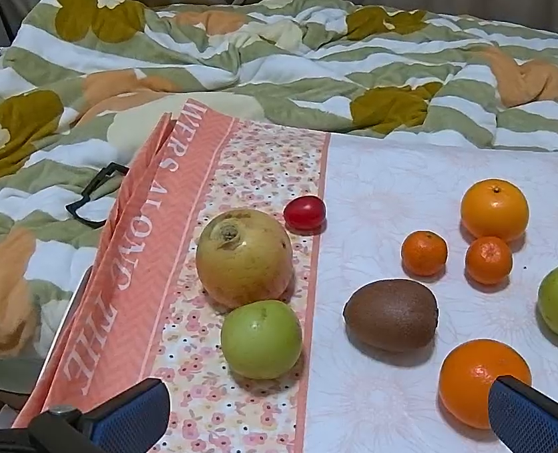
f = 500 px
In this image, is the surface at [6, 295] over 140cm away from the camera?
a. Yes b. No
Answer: b
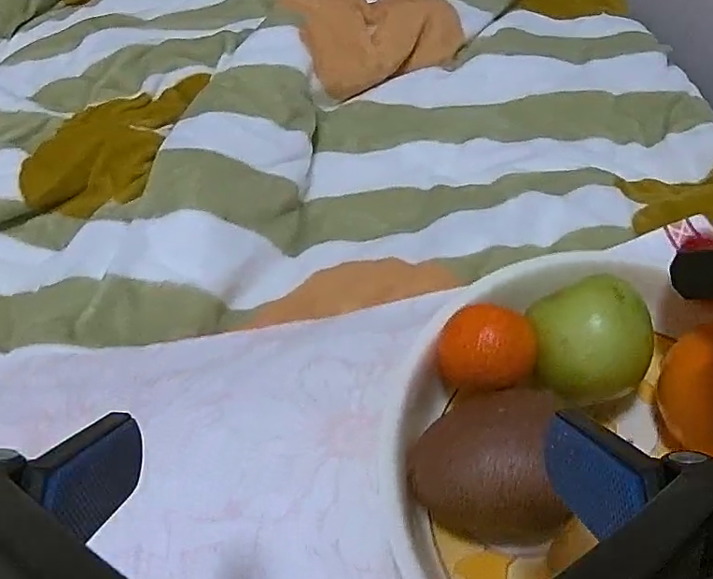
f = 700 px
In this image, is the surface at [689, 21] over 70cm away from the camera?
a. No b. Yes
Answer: b
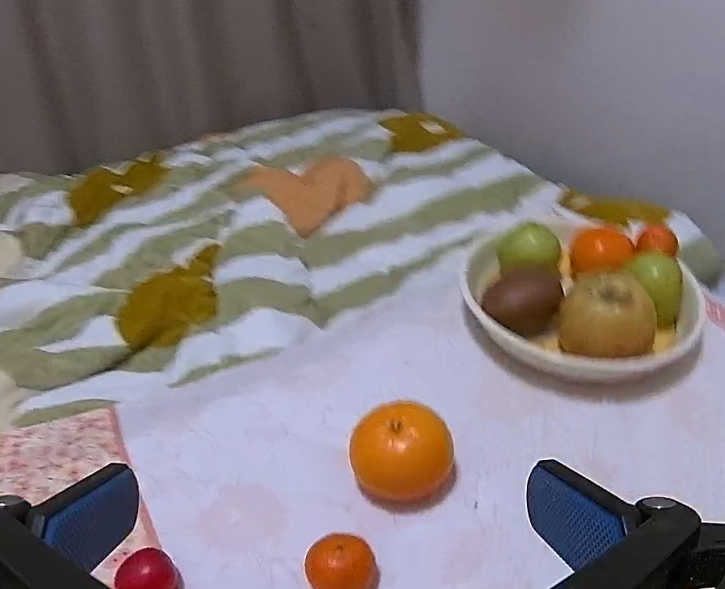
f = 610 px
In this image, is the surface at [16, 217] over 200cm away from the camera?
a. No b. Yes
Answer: a
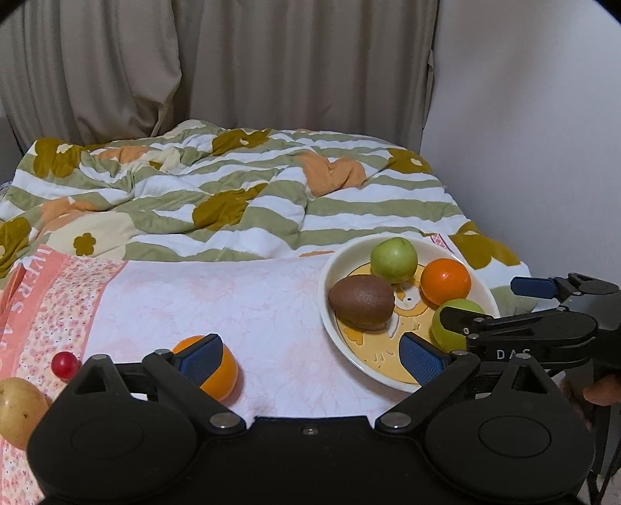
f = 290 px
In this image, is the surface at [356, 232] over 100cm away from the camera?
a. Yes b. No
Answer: b
